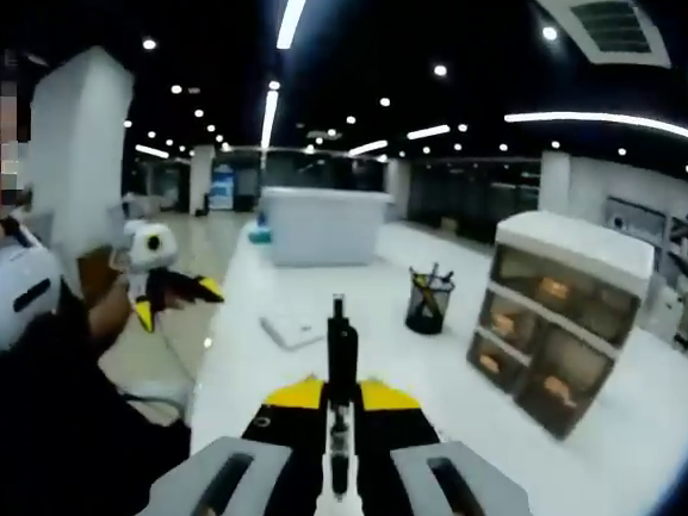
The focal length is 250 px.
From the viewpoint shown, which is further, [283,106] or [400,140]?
[400,140]

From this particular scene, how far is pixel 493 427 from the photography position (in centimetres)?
21.9

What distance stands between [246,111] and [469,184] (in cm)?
499.2

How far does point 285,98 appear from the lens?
3896mm

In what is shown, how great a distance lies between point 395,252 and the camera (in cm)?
107.5

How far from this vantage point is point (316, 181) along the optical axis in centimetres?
614.7

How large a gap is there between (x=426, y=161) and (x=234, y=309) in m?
6.151

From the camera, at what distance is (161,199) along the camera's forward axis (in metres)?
5.070

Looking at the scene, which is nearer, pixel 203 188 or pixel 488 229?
pixel 488 229

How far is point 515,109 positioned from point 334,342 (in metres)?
4.705

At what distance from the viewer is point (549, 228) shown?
25.2 cm

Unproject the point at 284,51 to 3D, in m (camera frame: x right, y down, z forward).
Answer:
(-0.768, -2.677, 2.397)

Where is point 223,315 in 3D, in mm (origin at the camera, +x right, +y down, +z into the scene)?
(-242, 114, 459)

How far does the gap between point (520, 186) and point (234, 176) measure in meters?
6.917

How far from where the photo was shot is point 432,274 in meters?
0.472

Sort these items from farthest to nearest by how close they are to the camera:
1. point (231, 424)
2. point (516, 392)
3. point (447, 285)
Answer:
point (447, 285)
point (516, 392)
point (231, 424)

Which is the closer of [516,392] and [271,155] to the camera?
[516,392]

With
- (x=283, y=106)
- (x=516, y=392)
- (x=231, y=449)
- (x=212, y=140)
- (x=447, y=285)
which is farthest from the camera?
(x=212, y=140)

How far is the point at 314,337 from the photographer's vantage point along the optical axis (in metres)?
0.405

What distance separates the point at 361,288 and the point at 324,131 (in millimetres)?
6123

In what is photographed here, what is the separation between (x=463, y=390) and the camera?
0.293 meters

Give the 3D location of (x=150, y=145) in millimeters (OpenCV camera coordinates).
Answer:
(-4670, -2751, 4350)

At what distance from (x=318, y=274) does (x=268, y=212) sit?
247mm
